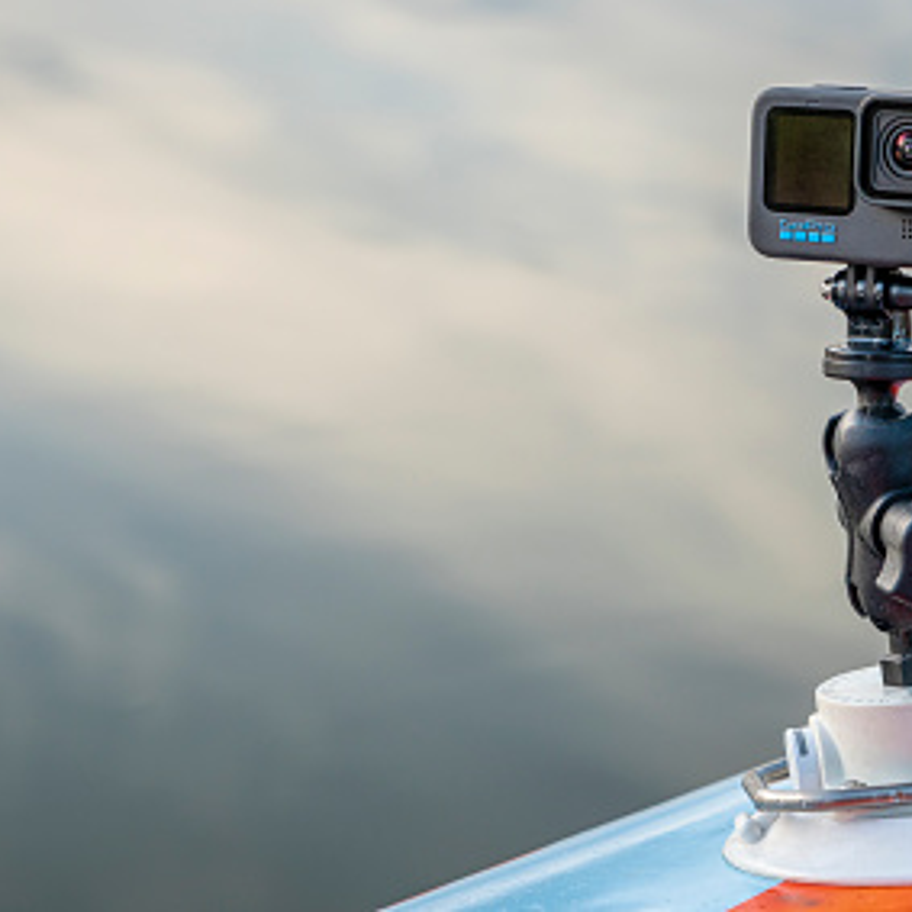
Kindly provide the distance between the gopro action camera near column 878, row 175 and the black mount arm near column 900, row 459. Round it. Reply in plain English.

Straight line: 9 centimetres.

The small lcd screen on camera near column 810, row 162 — depth? Round it. Reply in plain English.

Depth: 90 centimetres.

200 centimetres: is the gopro action camera near column 878, row 175 farther than that from the camera?

Nope.

